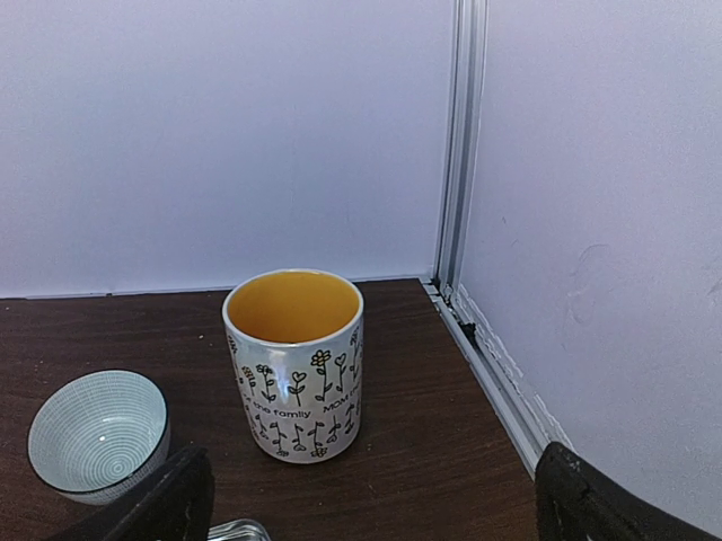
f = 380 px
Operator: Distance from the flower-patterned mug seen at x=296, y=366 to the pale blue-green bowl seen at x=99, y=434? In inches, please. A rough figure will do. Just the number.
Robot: 7
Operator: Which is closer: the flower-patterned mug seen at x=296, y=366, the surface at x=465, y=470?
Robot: flower-patterned mug seen at x=296, y=366
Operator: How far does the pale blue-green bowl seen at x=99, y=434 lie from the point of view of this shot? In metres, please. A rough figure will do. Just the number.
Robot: 0.23
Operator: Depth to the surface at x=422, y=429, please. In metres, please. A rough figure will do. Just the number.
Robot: 0.29
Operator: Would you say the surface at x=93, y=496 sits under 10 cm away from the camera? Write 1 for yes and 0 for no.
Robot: 0
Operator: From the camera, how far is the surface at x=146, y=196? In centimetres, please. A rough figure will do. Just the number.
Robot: 43
